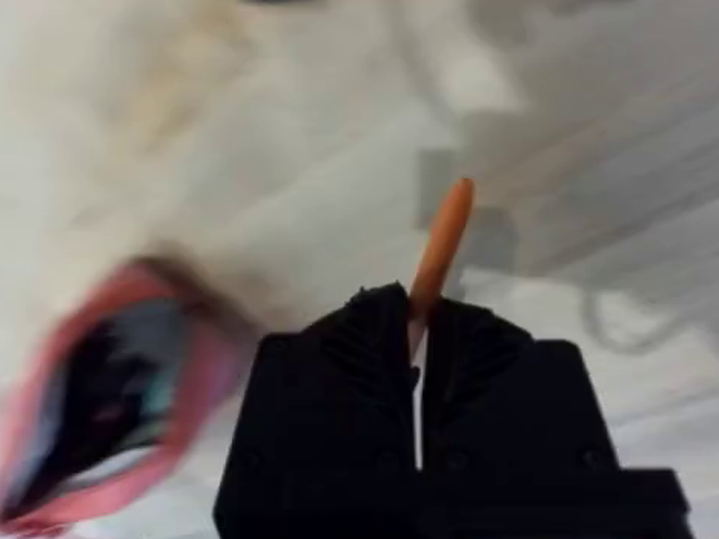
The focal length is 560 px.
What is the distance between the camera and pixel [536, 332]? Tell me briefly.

From the lens, pixel [536, 332] is about 254 mm away.

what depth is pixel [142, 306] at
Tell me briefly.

Pixel [142, 306] has a depth from the camera of 285 mm.

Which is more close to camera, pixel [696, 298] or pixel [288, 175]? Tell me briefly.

In the comparison between pixel [696, 298] and pixel [288, 175], the closer to the camera is pixel [696, 298].

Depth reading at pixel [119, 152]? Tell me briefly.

Measured from the camera, pixel [119, 152] is 291 mm away.

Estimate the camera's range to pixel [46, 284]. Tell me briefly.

Pixel [46, 284] sits 373 mm from the camera.

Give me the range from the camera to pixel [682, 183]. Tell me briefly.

Pixel [682, 183] appears at a camera distance of 195 mm.

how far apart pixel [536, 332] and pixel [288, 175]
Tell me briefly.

Between pixel [536, 332] and pixel [288, 175], the distance is 135 mm.

